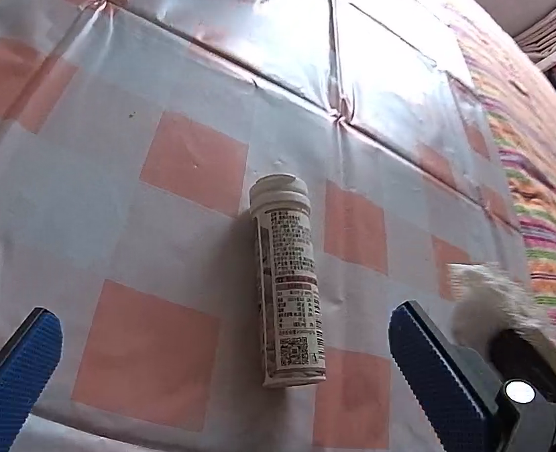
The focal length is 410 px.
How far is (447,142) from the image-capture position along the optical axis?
424 mm

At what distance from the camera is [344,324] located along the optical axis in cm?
22.9

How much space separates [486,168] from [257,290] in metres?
0.384

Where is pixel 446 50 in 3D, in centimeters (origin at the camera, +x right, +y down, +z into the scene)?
(29.6, -28.9, 61.7)

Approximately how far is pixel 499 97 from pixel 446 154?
39.9 cm

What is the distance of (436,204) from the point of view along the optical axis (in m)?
0.348

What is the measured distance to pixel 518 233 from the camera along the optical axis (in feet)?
1.437

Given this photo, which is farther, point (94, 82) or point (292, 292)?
point (94, 82)

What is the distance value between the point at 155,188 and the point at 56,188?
51mm

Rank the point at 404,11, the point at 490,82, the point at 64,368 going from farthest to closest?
the point at 490,82, the point at 404,11, the point at 64,368

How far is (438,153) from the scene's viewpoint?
399mm

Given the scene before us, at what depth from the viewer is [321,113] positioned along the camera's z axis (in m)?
0.312

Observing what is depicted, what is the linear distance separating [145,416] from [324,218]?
160mm

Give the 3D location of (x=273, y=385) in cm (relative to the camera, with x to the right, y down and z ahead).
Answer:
(0.0, 7.1, 17.5)

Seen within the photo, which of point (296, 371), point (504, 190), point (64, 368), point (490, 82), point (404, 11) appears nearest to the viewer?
point (64, 368)

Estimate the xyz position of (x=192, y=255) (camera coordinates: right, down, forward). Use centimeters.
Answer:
(-4.1, 1.4, 19.6)

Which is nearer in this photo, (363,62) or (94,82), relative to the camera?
(94,82)

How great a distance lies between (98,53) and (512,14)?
305.2 cm

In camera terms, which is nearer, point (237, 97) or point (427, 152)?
point (237, 97)

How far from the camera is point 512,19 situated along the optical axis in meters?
2.317

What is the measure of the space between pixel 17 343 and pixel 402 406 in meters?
0.215

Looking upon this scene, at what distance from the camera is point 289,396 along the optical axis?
190mm

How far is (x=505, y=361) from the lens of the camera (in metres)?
0.151
